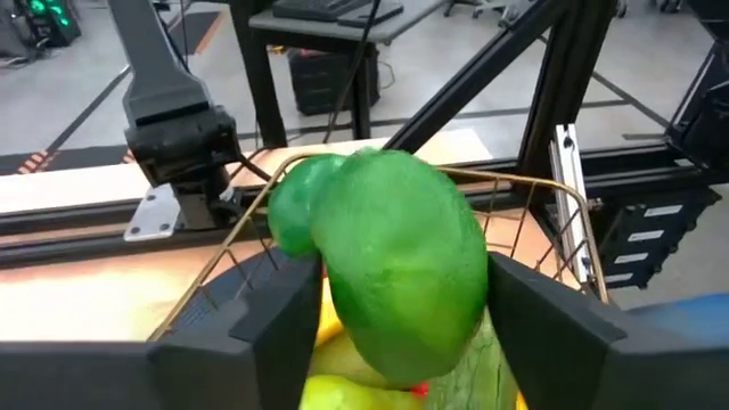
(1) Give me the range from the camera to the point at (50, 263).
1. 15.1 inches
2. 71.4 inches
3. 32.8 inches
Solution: 1. 15.1 inches
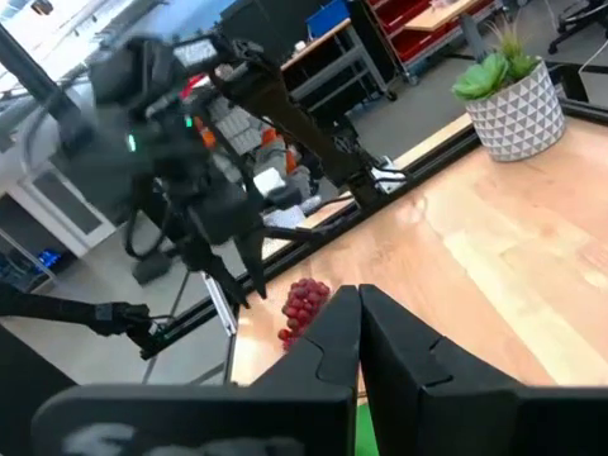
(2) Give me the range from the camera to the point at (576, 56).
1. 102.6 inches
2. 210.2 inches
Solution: 1. 102.6 inches
